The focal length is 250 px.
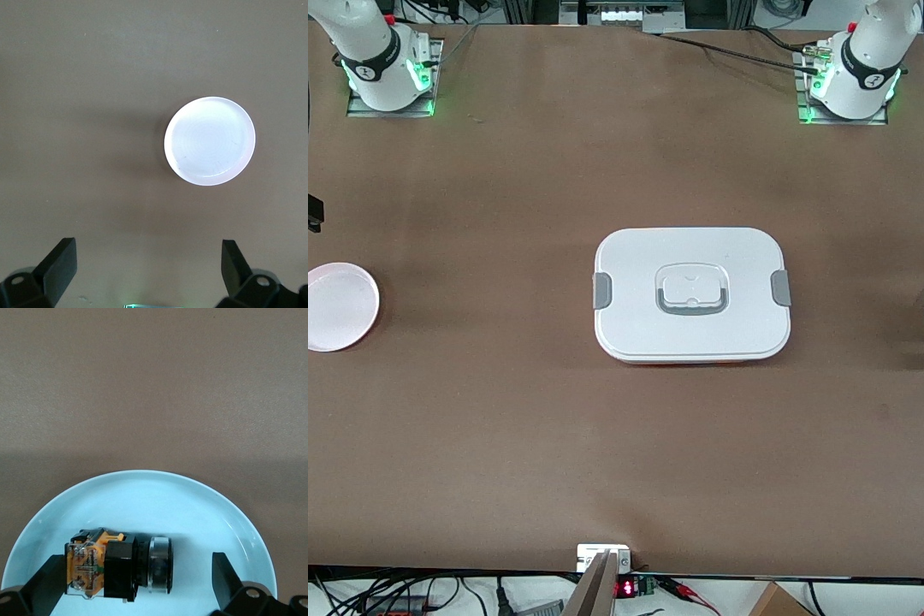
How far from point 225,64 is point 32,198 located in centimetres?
48.6

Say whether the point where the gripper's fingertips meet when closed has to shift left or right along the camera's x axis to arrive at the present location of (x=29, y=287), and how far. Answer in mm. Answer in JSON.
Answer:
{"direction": "left", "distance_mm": 50}

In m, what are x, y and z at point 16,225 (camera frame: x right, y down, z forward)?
(-0.306, 0.160, 0.569)

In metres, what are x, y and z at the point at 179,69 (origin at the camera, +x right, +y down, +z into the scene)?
(0.048, -0.161, 0.468)

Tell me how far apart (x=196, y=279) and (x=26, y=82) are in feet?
1.92

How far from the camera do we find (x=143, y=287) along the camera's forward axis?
624 millimetres

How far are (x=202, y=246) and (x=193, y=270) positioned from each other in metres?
0.07

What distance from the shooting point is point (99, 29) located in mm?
449

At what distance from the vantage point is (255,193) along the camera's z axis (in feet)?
1.79

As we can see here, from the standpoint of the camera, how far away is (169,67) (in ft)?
1.53

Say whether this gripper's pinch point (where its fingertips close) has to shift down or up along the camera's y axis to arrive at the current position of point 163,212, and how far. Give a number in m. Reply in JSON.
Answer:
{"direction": "down", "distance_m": 0.070}

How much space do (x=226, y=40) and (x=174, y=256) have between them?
19.27 inches

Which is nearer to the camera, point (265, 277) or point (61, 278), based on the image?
point (265, 277)

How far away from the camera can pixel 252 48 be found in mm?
455

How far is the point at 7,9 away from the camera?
441 mm

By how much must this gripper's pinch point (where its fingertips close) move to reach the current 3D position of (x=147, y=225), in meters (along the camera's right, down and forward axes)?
(-0.013, 0.103, 0.405)

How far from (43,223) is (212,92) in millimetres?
463

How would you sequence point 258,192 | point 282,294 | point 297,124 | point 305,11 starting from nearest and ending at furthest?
point 282,294 < point 305,11 < point 297,124 < point 258,192

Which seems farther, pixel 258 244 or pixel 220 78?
pixel 258 244

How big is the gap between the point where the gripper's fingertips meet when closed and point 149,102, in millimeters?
361

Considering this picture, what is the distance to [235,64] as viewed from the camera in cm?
46.4

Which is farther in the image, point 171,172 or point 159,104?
point 171,172

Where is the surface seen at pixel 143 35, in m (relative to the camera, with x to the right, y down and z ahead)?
(-0.020, -0.215, 0.451)

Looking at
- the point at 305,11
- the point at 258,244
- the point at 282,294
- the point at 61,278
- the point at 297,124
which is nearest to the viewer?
the point at 282,294

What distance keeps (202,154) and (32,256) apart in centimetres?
46.2

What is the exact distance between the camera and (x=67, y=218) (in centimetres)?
56.4

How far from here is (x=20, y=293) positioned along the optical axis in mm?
101
